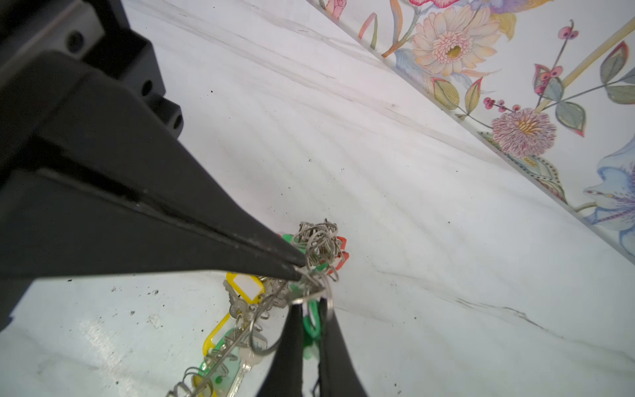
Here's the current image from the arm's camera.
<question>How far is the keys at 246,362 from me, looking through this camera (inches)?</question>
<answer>8.5</answer>
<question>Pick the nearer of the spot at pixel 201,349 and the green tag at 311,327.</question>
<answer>green tag at 311,327</answer>
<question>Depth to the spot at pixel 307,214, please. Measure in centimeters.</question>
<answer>28.8</answer>
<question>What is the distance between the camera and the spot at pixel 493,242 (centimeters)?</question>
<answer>31.8</answer>
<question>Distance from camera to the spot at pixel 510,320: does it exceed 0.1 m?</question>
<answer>yes</answer>
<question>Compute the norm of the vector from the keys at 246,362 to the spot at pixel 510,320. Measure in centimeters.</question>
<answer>31.5</answer>
